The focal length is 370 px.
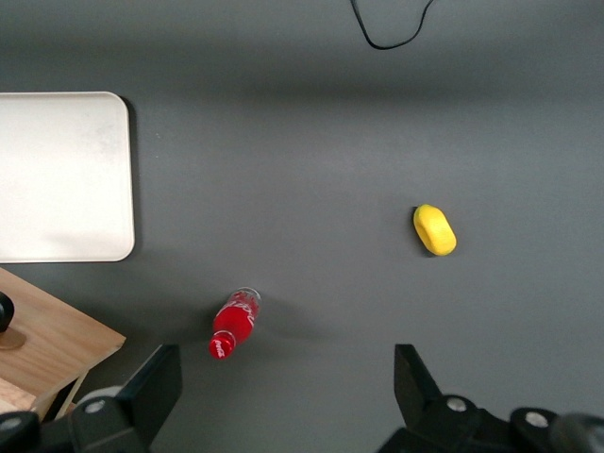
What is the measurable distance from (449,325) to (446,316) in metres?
0.016

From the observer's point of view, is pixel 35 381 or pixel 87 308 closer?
pixel 35 381

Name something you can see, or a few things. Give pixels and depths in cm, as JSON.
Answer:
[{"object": "white tray", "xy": [57, 174], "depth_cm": 58.3}, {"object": "red bottle", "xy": [234, 324], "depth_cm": 46.5}]

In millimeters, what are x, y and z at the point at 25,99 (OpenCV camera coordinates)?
(-447, -202, 572)

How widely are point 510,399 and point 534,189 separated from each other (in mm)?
368

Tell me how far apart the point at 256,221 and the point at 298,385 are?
290 mm

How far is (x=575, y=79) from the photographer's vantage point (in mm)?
591

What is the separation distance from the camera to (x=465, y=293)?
614 mm

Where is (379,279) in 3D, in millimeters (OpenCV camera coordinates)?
(123, 89, 609)

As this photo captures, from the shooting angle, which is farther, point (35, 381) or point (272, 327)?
point (272, 327)

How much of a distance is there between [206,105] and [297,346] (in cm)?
42.5

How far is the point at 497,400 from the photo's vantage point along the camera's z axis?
0.630m

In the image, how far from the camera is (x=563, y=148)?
59.9 centimetres

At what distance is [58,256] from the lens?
593 millimetres

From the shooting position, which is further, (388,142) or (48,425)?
(388,142)

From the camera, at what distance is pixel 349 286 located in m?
0.608

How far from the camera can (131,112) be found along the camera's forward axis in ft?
1.898

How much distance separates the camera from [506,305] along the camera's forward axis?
2.024 ft
